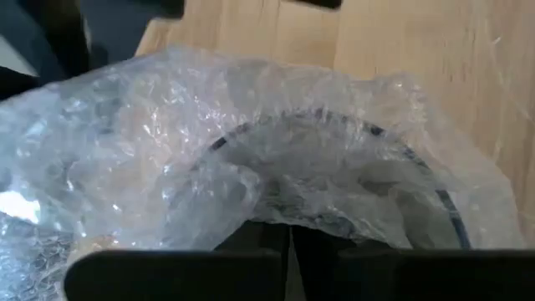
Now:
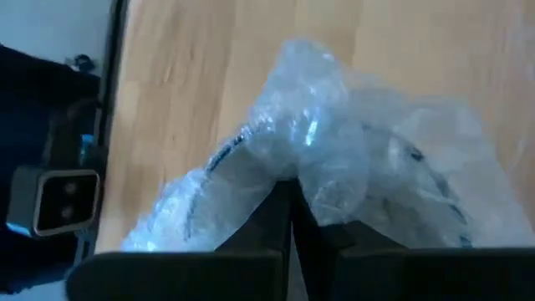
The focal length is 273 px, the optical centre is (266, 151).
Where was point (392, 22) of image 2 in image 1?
[355, 56]
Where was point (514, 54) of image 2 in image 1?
[457, 81]
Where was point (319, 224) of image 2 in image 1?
on the gripper
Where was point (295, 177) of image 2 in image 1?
moved
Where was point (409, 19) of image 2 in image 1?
[369, 53]
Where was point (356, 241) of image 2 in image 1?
on the gripper
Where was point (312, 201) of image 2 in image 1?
on the gripper
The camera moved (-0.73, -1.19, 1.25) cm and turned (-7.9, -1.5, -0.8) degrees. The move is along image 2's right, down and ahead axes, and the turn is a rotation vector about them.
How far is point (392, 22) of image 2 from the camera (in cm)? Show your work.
Same point in image 1: (355, 56)
Lens distortion: small
Corrected for the turn = (355, 56) rotated by (7.9, 1.5, 0.8) degrees = (370, 12)
Shift in x = 370 − 392 = -22 px
Pixels from centre = 370 − 266 = 104 px
Depth = (focal length × move right − pixels from centre × move ahead) ÷ shift = (273 × (-0.73) − 104 × 1.25) ÷ (-22) = (-199.29 − 130) ÷ (-22) = -329.29 ÷ (-22) = 15.0 cm
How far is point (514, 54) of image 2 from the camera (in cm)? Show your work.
Same point in image 1: (457, 81)
Lens distortion: small
Corrected for the turn = (457, 81) rotated by (7.9, 1.5, 0.8) degrees = (478, 40)
Shift in x = 478 − 514 = -36 px
Pixels from centre = 478 − 266 = 212 px
Depth = (focal length × move right − pixels from centre × move ahead) ÷ shift = (273 × (-0.73) − 212 × 1.25) ÷ (-36) = (-199.29 − 265) ÷ (-36) = -464.29 ÷ (-36) = 12.9 cm
